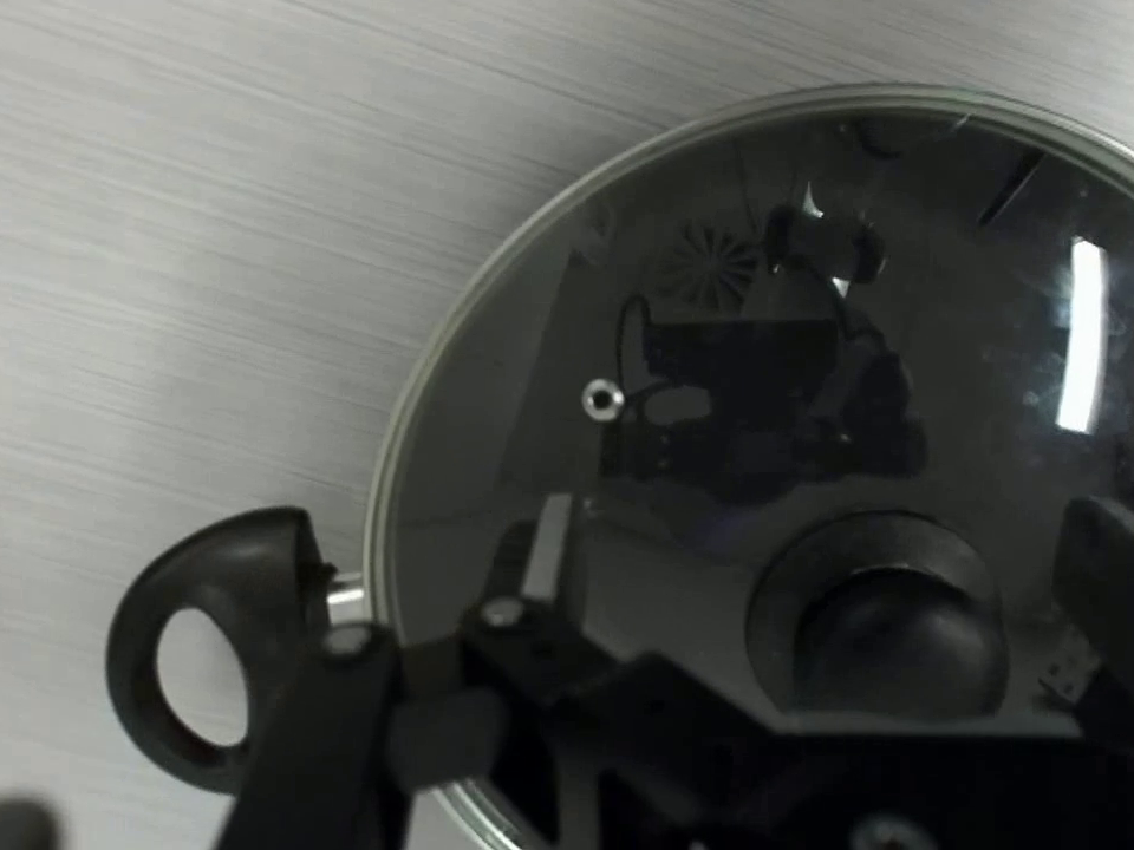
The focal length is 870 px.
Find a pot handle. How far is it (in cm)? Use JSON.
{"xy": [252, 636], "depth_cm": 22.4}
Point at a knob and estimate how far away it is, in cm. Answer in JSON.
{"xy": [903, 649], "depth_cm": 17.2}
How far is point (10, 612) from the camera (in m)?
0.36
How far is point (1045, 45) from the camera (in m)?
0.31
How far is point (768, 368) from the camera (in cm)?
21.1
